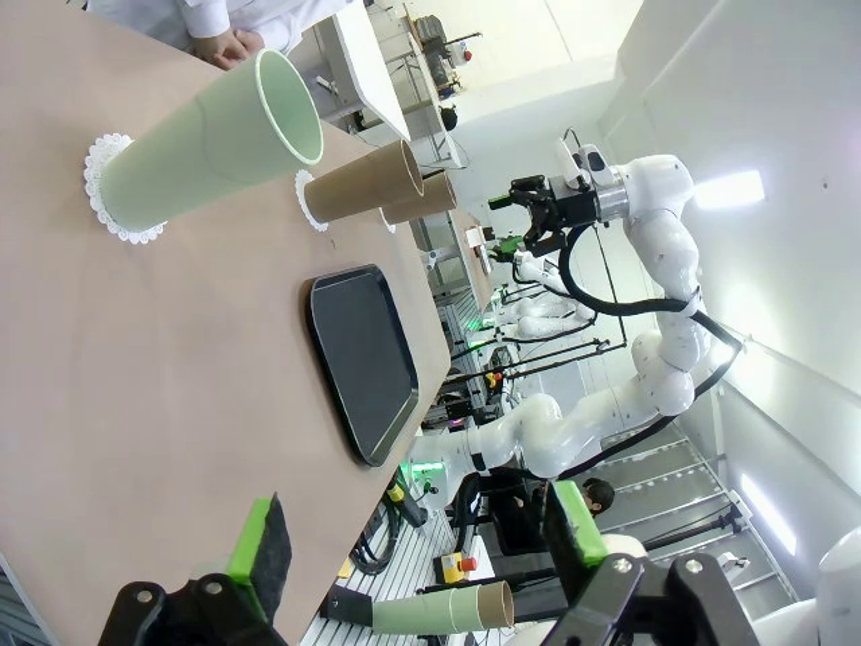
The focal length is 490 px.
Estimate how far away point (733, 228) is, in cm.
290.1
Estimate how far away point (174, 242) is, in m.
0.375
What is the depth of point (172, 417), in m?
0.323
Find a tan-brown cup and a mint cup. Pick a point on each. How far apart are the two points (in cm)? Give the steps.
Tan-brown cup: pixel (384, 178), depth: about 66.9 cm
Mint cup: pixel (249, 131), depth: about 25.8 cm
Gap across the image: about 11.2 cm
Depth gap = 66.9 - 25.8 = 41.1 cm
Straight-line distance = sqrt(gap across the image^2 + depth gap^2) = sqrt(11.2^2 + 41.1^2) = 42.6 cm
